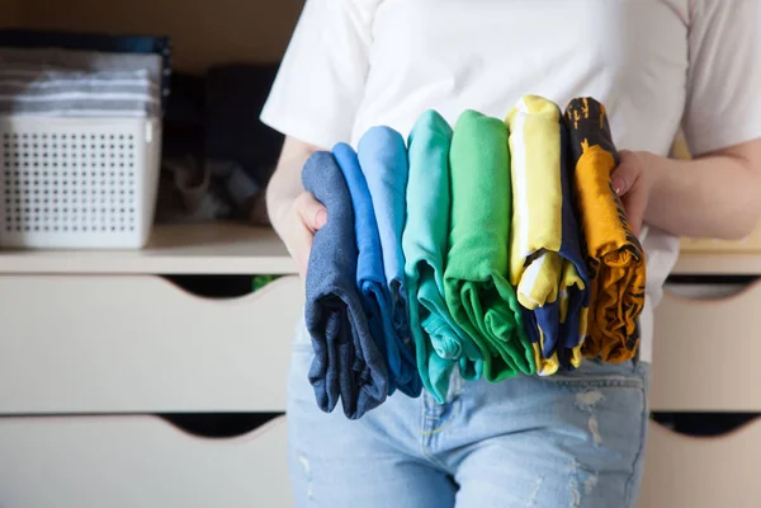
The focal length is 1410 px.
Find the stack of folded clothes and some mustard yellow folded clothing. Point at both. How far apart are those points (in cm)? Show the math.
Stack of folded clothes: at (468, 253), depth ~ 117.4 cm
Mustard yellow folded clothing: at (605, 238), depth ~ 116.1 cm
Offset in the image plane ~ 11.3 cm
Depth offset = 117.4 - 116.1 = 1.3 cm
Distance = sqrt(offset in the image plane**2 + depth offset**2) = sqrt(11.3**2 + 1.3**2) = 11.4 cm
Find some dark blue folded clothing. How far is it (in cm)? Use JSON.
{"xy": [338, 301], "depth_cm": 121.6}
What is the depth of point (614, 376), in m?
1.409
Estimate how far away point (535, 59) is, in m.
1.453
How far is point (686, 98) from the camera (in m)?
1.563
